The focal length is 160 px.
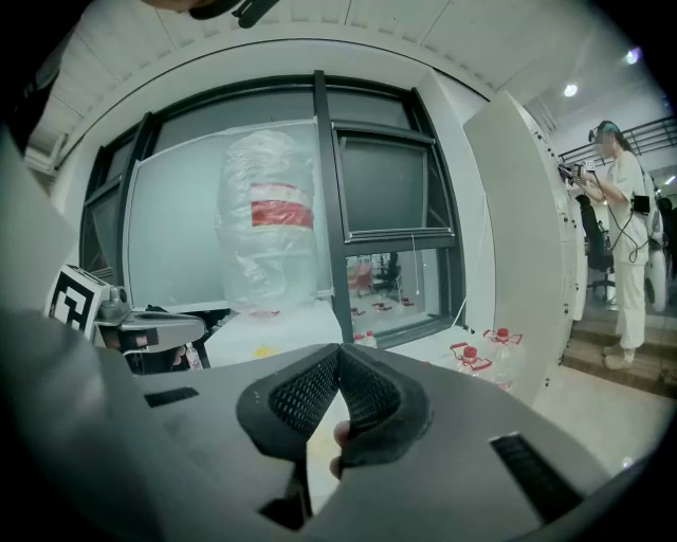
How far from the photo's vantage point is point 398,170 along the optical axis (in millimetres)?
1122

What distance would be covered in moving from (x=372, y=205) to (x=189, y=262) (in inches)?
52.69

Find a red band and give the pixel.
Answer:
(271, 222)

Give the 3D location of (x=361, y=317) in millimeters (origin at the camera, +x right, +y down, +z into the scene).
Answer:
(183, 423, 1299)

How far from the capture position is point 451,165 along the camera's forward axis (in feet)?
3.159

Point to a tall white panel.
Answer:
(518, 232)

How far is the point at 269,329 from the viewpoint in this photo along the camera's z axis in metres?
0.315

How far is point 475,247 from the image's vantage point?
90.9 centimetres

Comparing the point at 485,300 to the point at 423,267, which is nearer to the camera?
the point at 485,300

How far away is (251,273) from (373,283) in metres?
1.080

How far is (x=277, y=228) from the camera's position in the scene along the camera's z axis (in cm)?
32.1

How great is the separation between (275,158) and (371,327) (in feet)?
4.502

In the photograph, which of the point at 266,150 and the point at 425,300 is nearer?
the point at 266,150

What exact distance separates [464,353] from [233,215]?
3.354 ft

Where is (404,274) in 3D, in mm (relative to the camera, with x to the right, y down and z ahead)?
(563, 70, 1323)

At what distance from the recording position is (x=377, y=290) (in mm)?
1291

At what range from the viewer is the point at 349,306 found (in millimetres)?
922

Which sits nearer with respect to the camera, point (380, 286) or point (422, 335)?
point (422, 335)

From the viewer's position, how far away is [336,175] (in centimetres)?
89.4
